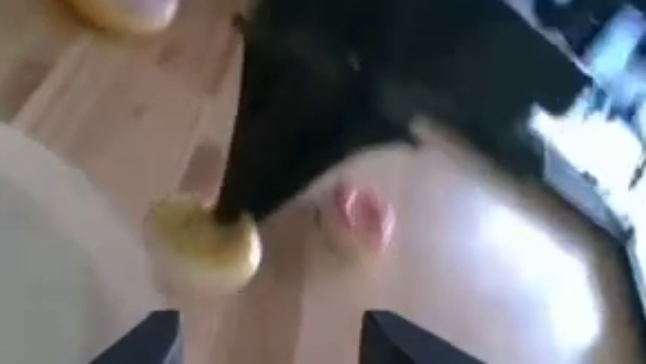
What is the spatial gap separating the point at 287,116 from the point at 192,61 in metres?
0.202

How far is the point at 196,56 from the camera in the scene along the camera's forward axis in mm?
458

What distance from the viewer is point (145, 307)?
287 millimetres

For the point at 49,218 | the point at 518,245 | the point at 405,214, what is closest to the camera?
the point at 49,218

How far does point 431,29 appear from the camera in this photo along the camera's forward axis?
22.6 centimetres

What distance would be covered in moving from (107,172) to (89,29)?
104 mm

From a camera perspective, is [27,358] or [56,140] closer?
[27,358]

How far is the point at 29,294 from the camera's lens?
10.68 inches

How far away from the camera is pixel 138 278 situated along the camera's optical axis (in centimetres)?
29.2

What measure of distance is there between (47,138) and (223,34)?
19.3cm

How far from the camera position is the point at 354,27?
0.251m

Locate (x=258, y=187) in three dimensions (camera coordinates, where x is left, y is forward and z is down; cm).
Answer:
(2.6, 28.6, 0.2)

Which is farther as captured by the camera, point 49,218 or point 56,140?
point 56,140

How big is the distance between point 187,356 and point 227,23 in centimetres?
27.3

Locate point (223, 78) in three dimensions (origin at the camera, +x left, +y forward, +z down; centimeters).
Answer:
(6.5, 46.2, -6.6)

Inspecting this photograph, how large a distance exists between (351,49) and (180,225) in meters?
0.108

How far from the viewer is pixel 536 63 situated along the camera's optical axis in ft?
0.746

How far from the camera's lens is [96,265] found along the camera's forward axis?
0.962 ft

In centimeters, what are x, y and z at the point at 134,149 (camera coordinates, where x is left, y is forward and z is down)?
(9.9, 36.9, -1.7)

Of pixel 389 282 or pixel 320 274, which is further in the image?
pixel 389 282

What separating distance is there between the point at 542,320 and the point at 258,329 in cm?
27.8

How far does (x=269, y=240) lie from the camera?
0.397 metres

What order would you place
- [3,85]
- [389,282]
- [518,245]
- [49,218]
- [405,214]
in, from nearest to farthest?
1. [49,218]
2. [3,85]
3. [389,282]
4. [405,214]
5. [518,245]
